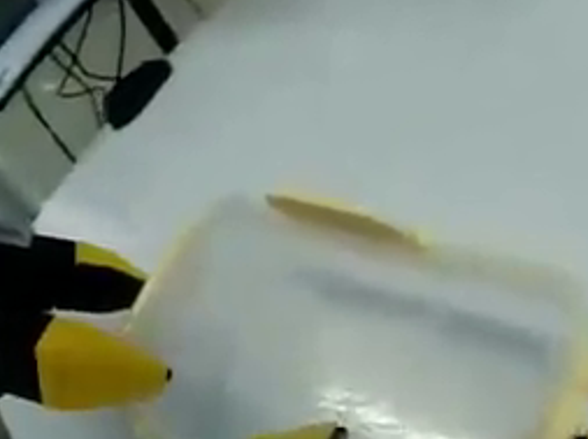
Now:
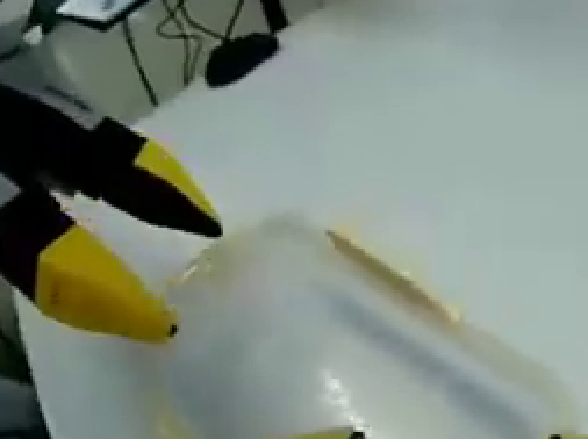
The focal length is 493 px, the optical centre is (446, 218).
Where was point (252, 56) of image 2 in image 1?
[148, 86]
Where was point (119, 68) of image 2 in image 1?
[36, 140]
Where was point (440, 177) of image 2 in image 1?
[364, 136]
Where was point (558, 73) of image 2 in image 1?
[457, 4]
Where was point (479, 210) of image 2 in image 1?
[411, 155]
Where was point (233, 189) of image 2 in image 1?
[164, 211]
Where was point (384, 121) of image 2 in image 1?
[297, 101]
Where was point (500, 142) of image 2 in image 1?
[415, 85]
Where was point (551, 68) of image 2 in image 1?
[449, 1]
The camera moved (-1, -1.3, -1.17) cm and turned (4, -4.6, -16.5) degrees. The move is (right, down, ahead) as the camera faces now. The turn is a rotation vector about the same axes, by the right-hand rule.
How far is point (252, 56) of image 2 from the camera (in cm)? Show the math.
In image 1: (148, 86)
Lens distortion: too large to triangulate
Estimated depth ≈ 51.6 cm
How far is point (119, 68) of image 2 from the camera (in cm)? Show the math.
In image 1: (36, 140)
Lens distortion: too large to triangulate
Estimated depth ≈ 203.0 cm
